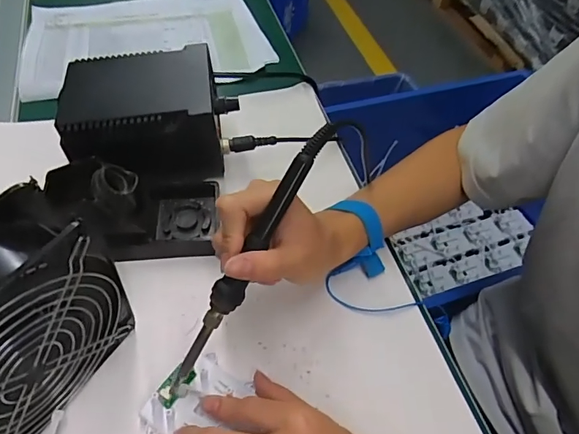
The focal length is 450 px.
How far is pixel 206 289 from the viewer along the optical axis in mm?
395

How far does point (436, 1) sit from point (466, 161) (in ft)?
5.055

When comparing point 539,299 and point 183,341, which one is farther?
point 539,299

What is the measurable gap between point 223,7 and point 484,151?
17.45 inches

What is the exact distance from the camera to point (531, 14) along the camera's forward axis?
1.321 metres

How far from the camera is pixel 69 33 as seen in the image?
0.604m

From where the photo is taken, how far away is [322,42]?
62.53 inches

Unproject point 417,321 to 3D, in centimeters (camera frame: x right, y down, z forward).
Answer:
(10.9, 8.9, 38.4)

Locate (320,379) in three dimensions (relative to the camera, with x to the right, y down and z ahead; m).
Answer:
(0.024, 0.126, 0.349)

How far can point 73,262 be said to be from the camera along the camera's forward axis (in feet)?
0.839

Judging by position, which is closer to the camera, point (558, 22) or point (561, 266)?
point (561, 266)

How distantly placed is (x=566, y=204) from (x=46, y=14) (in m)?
0.666

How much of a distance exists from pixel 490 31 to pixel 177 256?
4.994ft

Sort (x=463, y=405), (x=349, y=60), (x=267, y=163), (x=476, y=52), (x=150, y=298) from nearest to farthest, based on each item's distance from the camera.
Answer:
1. (x=463, y=405)
2. (x=150, y=298)
3. (x=267, y=163)
4. (x=476, y=52)
5. (x=349, y=60)

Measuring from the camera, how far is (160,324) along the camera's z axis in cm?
37.0

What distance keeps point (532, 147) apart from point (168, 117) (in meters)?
0.311

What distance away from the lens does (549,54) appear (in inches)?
51.06

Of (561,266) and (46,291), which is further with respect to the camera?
(561,266)

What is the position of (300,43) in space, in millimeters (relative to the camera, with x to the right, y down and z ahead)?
(39, -601, 1554)

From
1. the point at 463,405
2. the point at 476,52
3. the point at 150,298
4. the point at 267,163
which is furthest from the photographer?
the point at 476,52

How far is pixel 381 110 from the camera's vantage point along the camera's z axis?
837mm

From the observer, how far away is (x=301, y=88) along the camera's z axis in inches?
21.82

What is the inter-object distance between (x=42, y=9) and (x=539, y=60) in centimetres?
132.2
